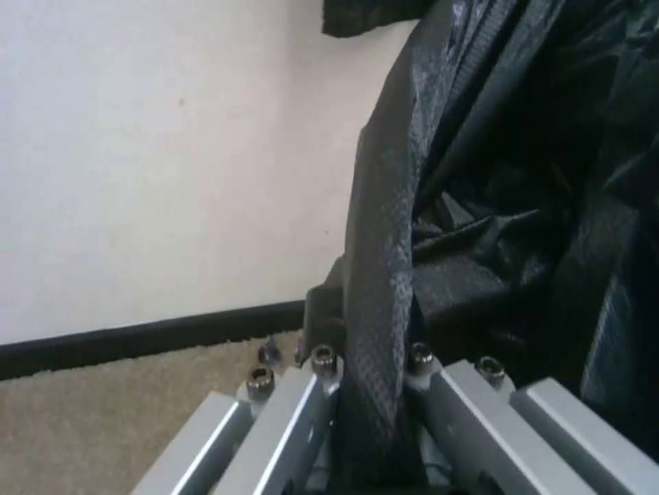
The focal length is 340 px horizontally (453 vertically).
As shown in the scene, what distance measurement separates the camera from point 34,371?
0.517 meters

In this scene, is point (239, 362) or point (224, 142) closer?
point (224, 142)

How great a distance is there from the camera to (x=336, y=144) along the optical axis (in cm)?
45.5

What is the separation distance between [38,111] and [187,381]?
0.342m

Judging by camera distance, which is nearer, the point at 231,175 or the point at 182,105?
the point at 182,105

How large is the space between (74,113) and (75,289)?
21.1cm

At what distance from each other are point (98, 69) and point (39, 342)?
353mm

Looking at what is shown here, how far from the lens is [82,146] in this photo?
37.2cm

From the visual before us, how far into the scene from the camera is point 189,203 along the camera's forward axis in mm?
446

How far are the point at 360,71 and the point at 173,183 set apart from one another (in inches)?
10.17

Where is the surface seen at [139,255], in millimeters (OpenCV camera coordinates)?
(-266, 5, 468)

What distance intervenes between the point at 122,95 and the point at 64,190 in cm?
12.2

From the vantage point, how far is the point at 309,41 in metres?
0.375

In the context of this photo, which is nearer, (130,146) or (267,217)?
(130,146)

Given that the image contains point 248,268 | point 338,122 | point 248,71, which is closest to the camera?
point 248,71

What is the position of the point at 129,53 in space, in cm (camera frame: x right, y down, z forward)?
(-20.2, -15.0, 33.6)

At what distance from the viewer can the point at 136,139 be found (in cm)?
38.3

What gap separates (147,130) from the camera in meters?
0.381

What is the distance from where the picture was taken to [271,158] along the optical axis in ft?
1.452

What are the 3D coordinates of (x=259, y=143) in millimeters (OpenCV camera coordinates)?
(-87, -103, 426)

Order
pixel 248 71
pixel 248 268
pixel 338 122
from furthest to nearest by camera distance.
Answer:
pixel 248 268
pixel 338 122
pixel 248 71

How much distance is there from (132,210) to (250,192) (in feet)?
0.493

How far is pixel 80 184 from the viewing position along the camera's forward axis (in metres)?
0.394
